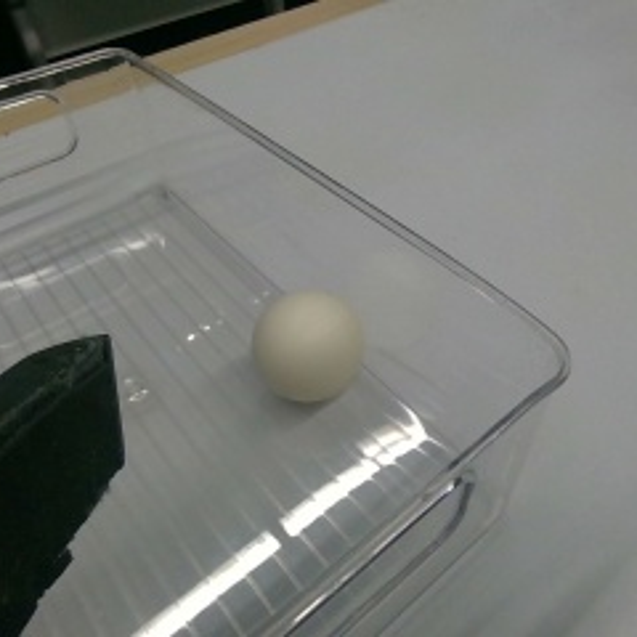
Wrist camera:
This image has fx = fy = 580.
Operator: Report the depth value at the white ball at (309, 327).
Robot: 7.9 inches
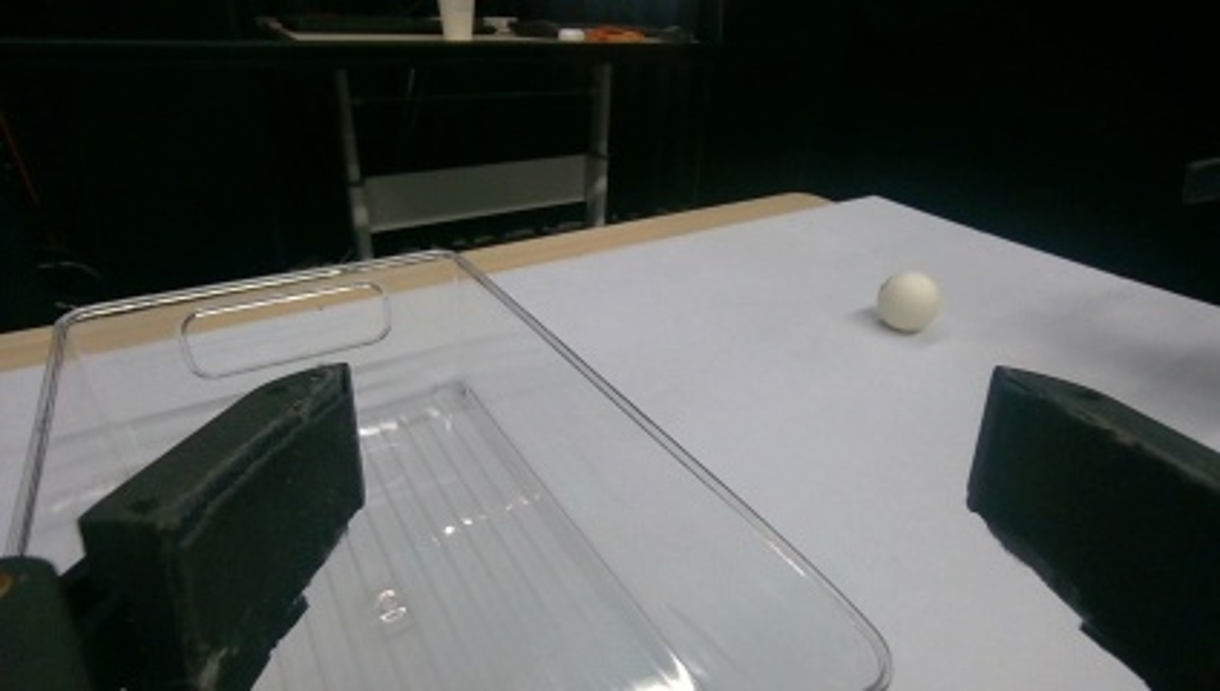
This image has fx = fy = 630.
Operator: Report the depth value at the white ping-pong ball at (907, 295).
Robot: 16.2 inches
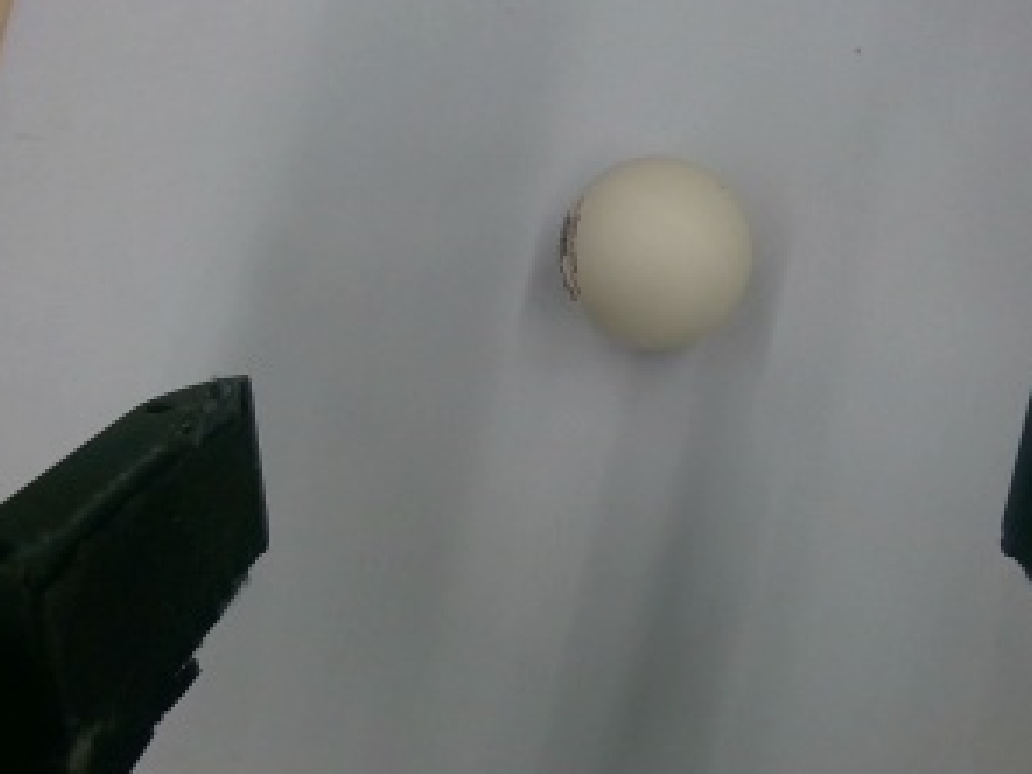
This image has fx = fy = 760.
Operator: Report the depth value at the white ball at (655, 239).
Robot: 5.7 inches
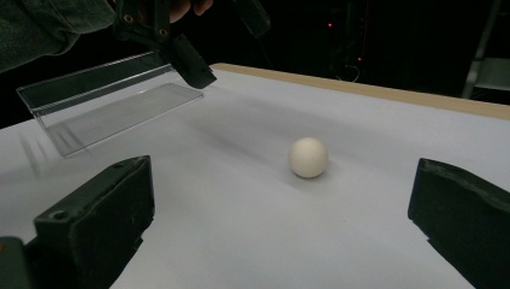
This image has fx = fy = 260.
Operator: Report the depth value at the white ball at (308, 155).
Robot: 9.7 inches
